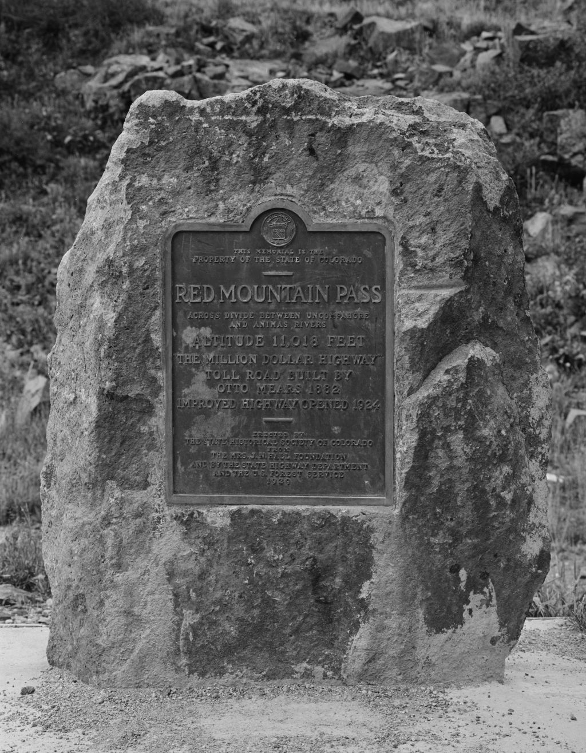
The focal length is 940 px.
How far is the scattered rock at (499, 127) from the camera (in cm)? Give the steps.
Edges: (497, 114), (497, 136)
True size: about 28.0 cm
Size in the image = 136 - 114 = 22 px
Depth = focal length * true size / size in the image = 940 * 28.0 / 22 = 1196.4 cm
